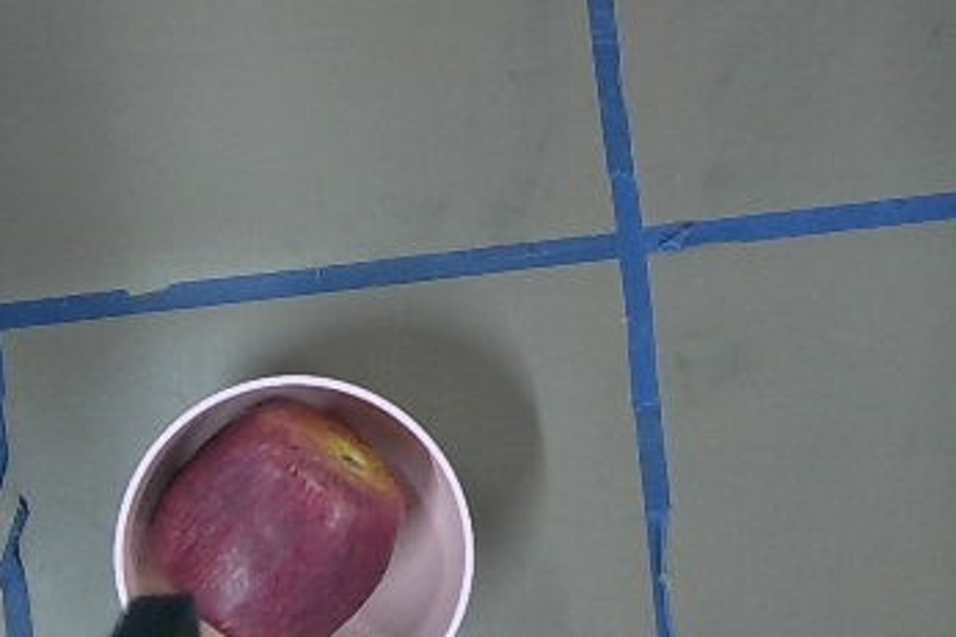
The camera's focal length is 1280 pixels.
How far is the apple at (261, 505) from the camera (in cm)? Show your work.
True span ≈ 7.3 cm
Endpoints: (203, 447), (359, 603)
Span in the image = √((359 - 203)² + (603 - 447)²) = 221 px
Depth = focal length × true span / span in the image = 1280 × 7.3 / 221 = 42.3 cm
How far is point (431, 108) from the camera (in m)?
0.48
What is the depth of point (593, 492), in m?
0.48
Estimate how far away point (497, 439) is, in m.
0.48
